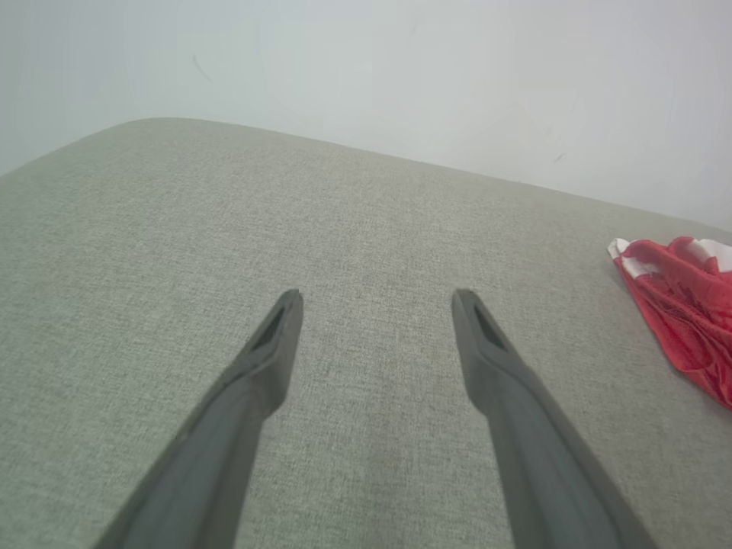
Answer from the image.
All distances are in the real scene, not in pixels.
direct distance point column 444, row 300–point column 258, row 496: 15.2 cm
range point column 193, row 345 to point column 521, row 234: 27.0 cm
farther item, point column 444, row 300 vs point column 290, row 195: point column 290, row 195
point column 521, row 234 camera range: 32.0 cm
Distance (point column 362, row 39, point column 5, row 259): 53.4 cm
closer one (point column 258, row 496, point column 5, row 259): point column 258, row 496
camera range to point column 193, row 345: 19.3 cm
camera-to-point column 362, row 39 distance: 56.7 cm
